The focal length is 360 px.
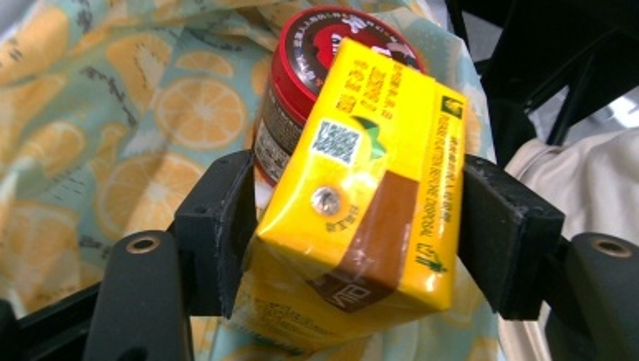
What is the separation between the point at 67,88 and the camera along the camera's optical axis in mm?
118

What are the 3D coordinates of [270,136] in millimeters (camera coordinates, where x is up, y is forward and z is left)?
(20, 162, 22)

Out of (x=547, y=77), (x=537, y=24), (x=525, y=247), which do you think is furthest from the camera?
(x=547, y=77)

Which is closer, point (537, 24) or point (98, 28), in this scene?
point (98, 28)

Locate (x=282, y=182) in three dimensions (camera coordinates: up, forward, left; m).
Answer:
(0.000, 0.072, 0.007)

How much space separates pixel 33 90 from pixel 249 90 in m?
0.122

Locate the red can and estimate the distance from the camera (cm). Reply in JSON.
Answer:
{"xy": [302, 67], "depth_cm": 13.5}

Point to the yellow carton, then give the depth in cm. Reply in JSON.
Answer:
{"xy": [366, 199], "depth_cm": 7.4}

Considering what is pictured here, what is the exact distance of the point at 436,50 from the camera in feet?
0.536

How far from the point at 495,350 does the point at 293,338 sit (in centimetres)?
5.9

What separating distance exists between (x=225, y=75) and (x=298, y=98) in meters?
0.100

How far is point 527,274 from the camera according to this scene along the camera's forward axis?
0.072m

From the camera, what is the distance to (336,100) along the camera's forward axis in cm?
8.4

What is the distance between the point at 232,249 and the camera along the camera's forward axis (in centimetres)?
7.7

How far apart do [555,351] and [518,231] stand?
24 mm

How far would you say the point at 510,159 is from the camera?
302 mm

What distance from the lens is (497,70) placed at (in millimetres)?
413

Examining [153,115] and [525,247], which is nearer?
[525,247]

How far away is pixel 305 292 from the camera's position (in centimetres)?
7.1
